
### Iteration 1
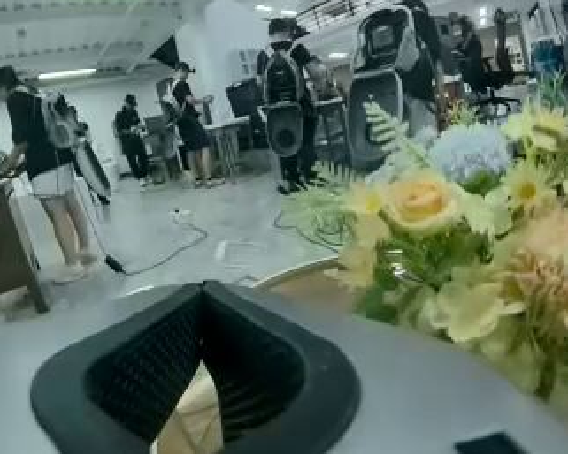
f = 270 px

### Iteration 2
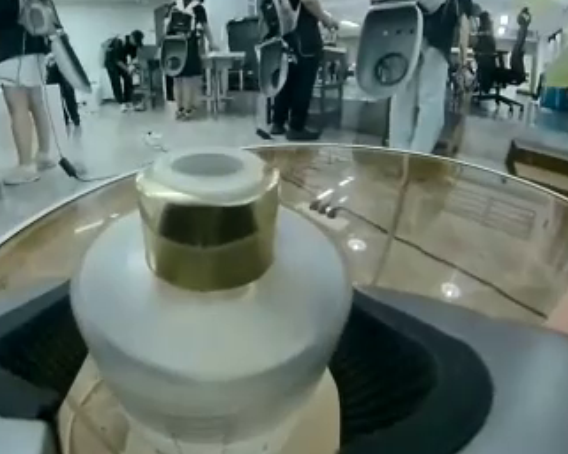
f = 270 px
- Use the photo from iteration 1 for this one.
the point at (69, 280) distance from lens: 135 centimetres.
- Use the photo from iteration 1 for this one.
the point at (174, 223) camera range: 218 centimetres.
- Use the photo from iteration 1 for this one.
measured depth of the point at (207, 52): 318 centimetres.
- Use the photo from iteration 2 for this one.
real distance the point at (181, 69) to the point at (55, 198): 223 centimetres.
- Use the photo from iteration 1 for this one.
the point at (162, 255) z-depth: 166 centimetres.
